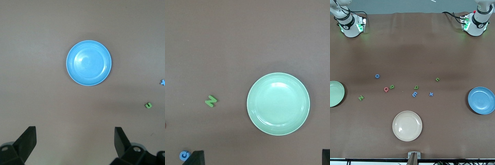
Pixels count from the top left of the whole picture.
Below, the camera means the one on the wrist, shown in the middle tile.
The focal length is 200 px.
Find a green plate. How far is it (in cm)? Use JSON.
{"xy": [278, 103], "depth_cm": 64.7}
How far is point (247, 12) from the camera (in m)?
0.651
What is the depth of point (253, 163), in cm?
65.0
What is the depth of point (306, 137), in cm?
64.8
